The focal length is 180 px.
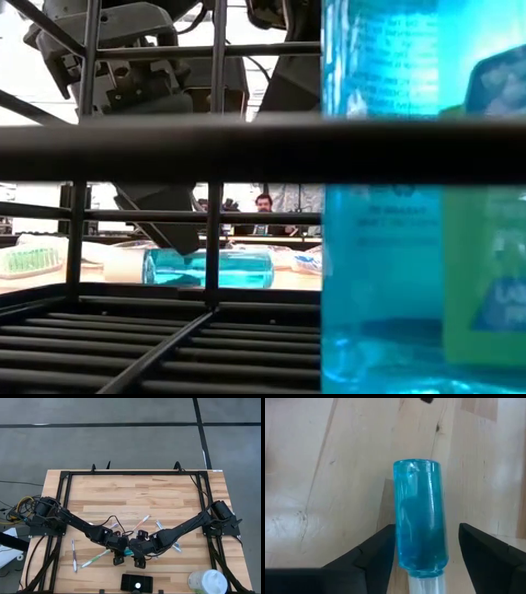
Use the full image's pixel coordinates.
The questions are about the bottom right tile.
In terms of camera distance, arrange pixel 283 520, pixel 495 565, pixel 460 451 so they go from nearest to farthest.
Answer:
pixel 495 565
pixel 283 520
pixel 460 451

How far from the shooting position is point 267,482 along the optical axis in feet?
0.350

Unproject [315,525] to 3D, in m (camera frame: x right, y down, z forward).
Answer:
(-0.047, 0.018, 0.109)

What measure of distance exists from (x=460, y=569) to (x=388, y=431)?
11.3 cm

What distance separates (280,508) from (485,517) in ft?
0.465

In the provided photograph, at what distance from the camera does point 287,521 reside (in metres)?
0.106

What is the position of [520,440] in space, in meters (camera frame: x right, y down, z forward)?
(0.118, -0.052, 0.154)

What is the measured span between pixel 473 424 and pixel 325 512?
134 mm

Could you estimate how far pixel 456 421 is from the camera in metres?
0.141

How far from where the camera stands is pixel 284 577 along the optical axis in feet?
0.119

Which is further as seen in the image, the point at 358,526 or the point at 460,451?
the point at 460,451

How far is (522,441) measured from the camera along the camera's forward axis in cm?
15.5

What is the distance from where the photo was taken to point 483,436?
0.145m

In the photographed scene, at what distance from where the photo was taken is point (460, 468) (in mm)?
136

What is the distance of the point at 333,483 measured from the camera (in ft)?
0.375

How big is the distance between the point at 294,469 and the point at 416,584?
0.338 ft

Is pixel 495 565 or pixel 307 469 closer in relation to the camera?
pixel 495 565
